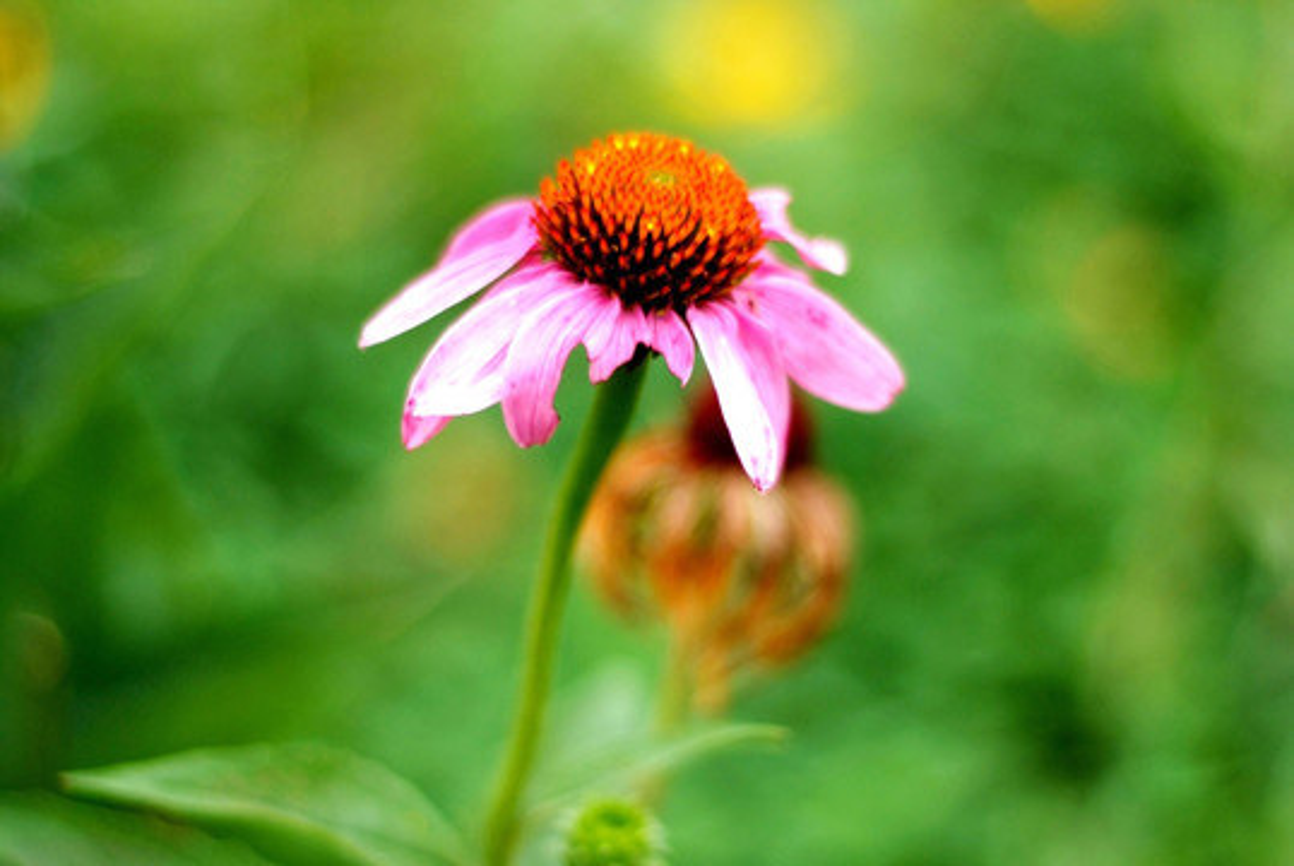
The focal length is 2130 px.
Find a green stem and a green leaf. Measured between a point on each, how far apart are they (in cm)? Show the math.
Green stem: at (669, 710), depth: about 40.7 cm
Green leaf: at (650, 758), depth: about 32.0 cm
Offset in the image plane: about 0.6 cm
Depth offset = 40.7 - 32.0 = 8.7 cm
Straight-line distance = sqrt(offset in the image plane^2 + depth offset^2) = sqrt(0.6^2 + 8.7^2) = 8.7 cm
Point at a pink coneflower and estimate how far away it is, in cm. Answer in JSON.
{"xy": [631, 297], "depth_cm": 30.0}
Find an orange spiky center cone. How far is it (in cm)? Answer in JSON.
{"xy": [650, 220], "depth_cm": 30.0}
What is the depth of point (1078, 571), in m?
0.551
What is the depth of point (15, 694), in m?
0.405
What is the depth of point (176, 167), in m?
0.557
